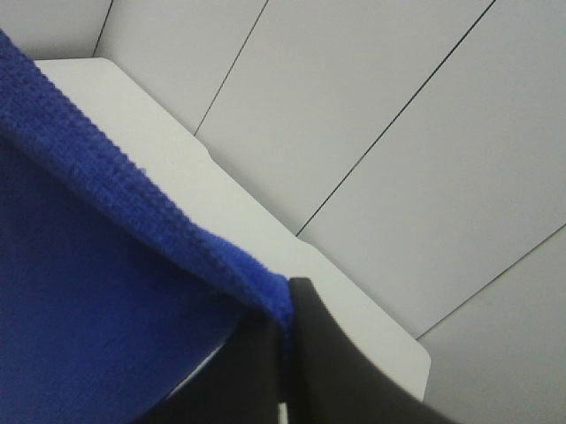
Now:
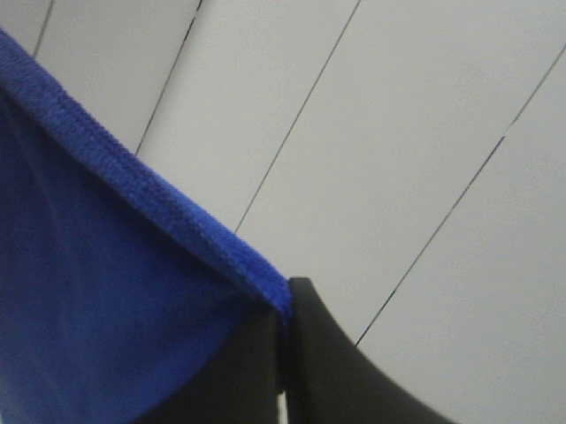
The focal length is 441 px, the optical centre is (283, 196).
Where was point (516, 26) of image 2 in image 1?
out of view
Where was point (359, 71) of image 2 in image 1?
out of view
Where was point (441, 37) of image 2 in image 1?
out of view
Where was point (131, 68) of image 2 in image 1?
out of view
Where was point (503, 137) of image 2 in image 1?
out of view
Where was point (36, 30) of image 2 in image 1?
out of view
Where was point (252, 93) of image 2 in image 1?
out of view
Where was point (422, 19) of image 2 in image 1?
out of view
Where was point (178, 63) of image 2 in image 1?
out of view
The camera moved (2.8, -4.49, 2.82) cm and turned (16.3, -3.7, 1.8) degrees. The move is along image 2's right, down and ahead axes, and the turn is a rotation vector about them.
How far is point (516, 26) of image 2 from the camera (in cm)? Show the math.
Same point in image 1: out of view, so can't triangulate
Estimated depth ≈ 53.8 cm
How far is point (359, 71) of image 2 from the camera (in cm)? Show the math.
Same point in image 1: out of view, so can't triangulate
Estimated depth ≈ 59.8 cm
